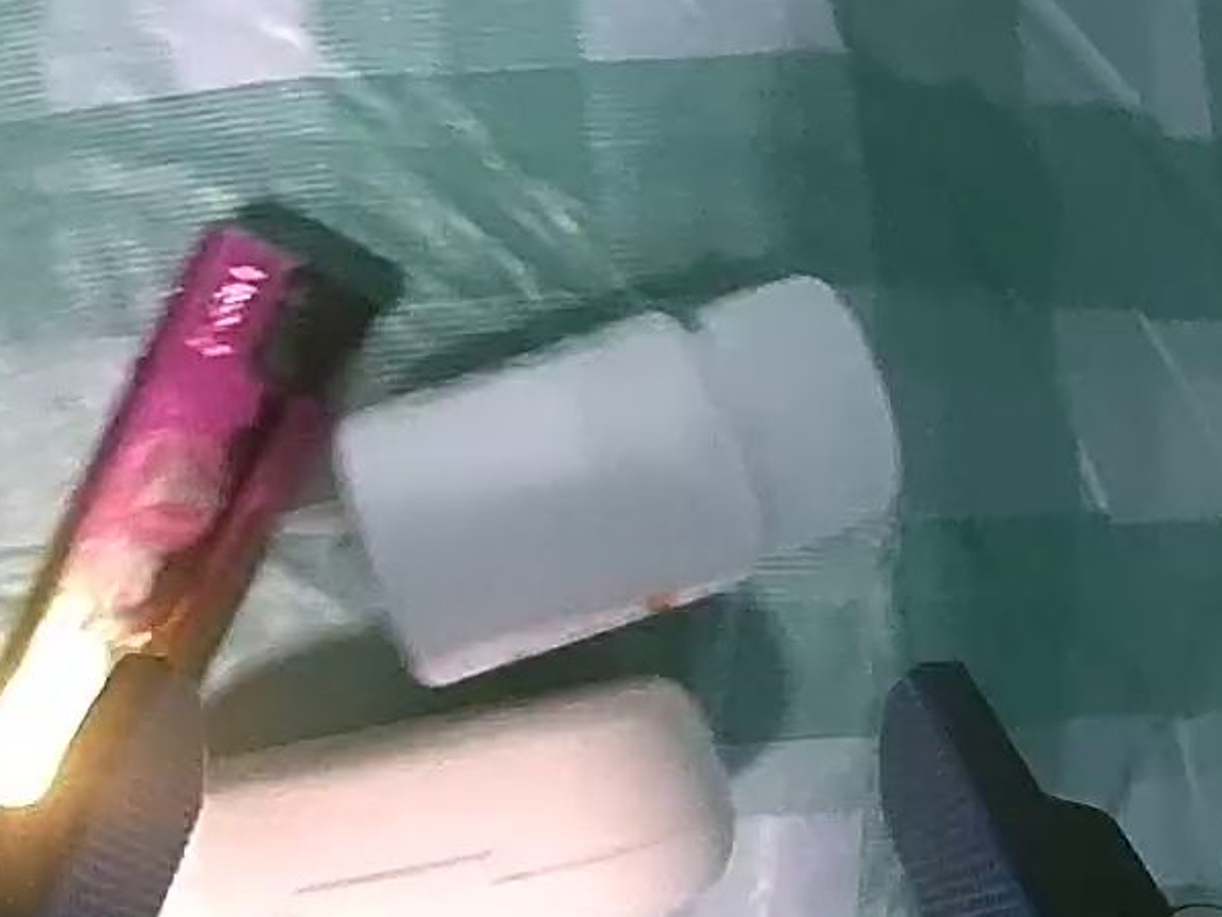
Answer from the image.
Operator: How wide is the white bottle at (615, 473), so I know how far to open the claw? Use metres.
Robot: 0.029 metres
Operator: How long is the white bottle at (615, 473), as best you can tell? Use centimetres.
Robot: 5.6 centimetres
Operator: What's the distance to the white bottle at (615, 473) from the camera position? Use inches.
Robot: 5.0 inches
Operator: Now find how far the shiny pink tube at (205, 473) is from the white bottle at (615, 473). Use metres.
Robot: 0.049 metres
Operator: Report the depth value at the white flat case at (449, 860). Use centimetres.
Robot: 12.3 centimetres
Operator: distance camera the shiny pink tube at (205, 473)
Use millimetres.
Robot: 143 millimetres
